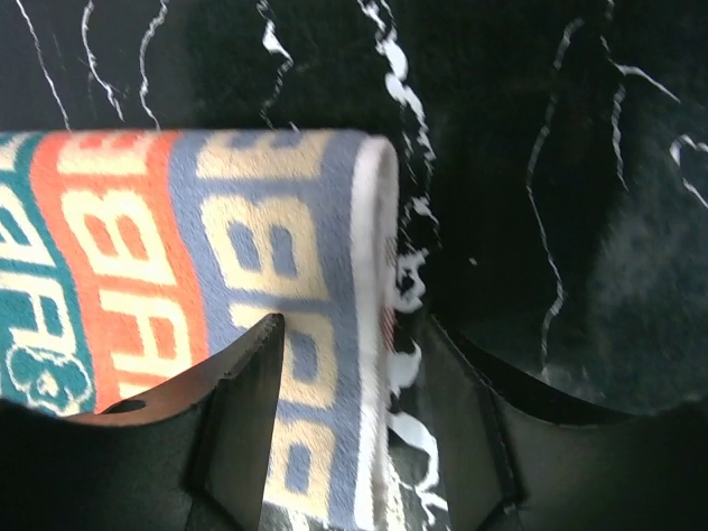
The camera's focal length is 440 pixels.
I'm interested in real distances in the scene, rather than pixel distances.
What's the spatial distance between the spot at (580, 99) and the spot at (332, 85)? Reply in plain English.
About 0.073 m, straight-line.
What's the distance from my viewpoint to the spot at (401, 31)? Reply in plain English.
It's roughly 0.128 m from the lens.
Tell me if the spot at (332, 85) is nearer to the camera than 0.31 m. Reply YES or NO.
YES.
For this image, is the spot at (580, 99) less than 0.2 m away from the camera? Reply YES or NO.
YES.
how far away is the spot at (515, 111) from the camera in this shot
Reply in plain English.
It's 0.124 m away.
What's the depth of the spot at (607, 268) in this frame? Reply in plain English.
0.128 m from the camera.
